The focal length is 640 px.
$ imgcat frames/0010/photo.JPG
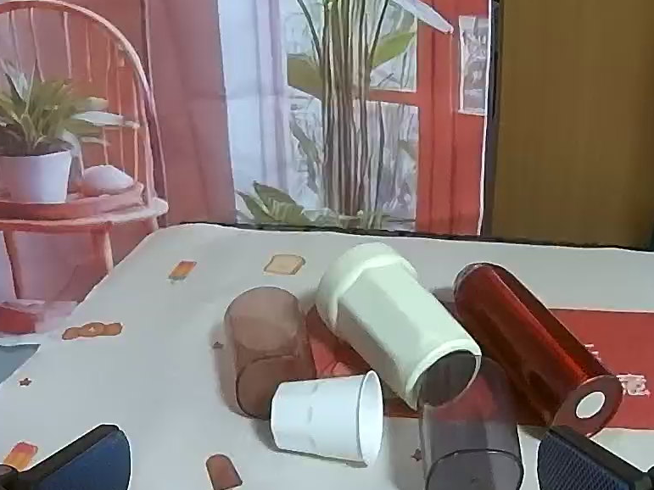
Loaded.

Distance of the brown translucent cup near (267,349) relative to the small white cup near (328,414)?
8.0cm.

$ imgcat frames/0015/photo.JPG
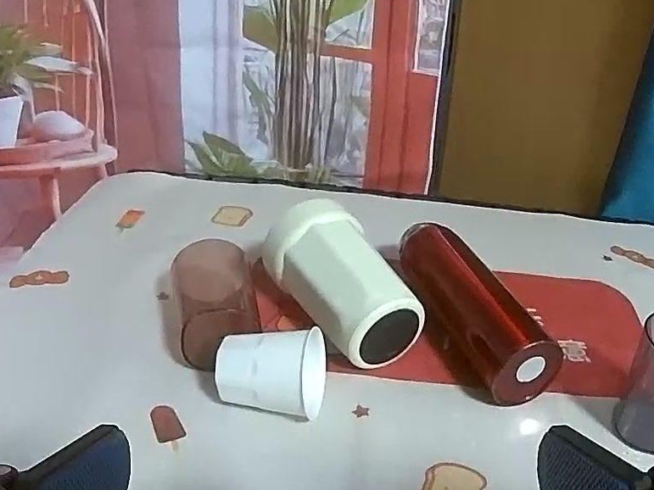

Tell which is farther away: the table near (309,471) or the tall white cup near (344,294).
The tall white cup.

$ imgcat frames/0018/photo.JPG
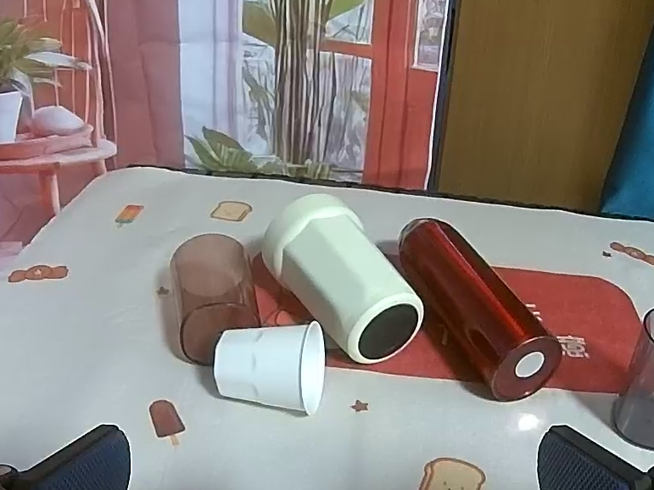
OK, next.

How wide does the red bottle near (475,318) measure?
6.4cm.

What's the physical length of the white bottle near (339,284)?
15.2cm.

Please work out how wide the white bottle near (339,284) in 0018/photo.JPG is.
7.3cm.

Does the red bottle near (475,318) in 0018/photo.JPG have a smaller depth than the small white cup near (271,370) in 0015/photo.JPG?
Nope.

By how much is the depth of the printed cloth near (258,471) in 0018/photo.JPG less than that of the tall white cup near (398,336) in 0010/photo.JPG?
6.4cm.

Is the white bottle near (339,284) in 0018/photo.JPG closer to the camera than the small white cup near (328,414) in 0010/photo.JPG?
Nope.

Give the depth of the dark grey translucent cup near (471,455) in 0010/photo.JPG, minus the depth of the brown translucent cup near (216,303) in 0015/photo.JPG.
-8.2cm.

